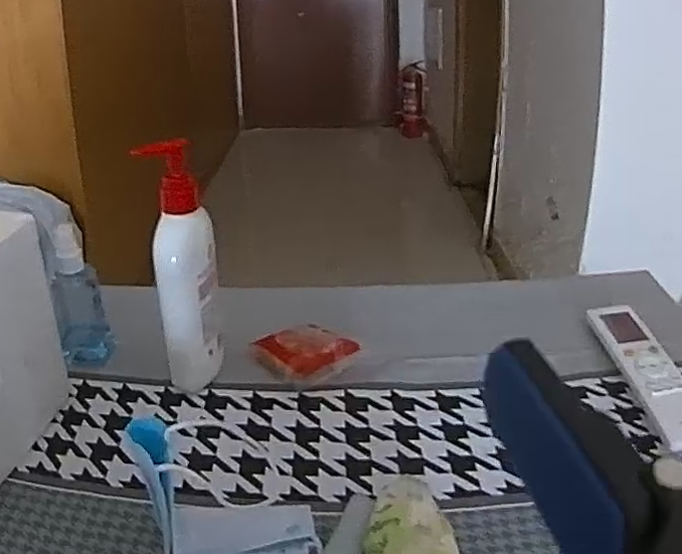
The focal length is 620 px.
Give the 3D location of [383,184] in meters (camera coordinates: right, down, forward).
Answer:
(0.214, -0.452, 3.036)

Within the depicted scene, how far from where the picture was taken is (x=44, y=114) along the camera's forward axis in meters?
1.386

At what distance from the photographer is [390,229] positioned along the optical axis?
8.421 feet

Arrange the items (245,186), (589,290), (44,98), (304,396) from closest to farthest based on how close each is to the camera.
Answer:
(304,396) → (589,290) → (44,98) → (245,186)

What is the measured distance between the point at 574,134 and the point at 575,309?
1012 millimetres

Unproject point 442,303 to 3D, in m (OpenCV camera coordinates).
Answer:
(0.100, 0.027, 0.607)

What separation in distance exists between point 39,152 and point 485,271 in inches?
61.44

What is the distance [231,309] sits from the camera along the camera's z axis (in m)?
0.594

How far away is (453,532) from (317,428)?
5.74 inches

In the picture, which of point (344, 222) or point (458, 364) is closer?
point (458, 364)

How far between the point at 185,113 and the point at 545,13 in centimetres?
156.3

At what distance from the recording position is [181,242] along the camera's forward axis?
1.406 feet

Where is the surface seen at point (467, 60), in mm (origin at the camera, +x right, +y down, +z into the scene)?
(605, -966, 2682)

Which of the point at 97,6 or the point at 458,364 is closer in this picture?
the point at 458,364

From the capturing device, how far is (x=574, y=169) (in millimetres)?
1474

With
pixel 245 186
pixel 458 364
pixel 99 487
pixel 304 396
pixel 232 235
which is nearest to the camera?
pixel 99 487

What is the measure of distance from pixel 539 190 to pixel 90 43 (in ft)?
4.409

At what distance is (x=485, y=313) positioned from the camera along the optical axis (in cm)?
58.6

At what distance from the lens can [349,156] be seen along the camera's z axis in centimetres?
339.0

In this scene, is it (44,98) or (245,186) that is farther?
(245,186)

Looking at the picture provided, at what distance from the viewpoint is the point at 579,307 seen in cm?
58.8

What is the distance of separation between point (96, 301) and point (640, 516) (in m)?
0.488

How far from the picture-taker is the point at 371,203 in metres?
2.806
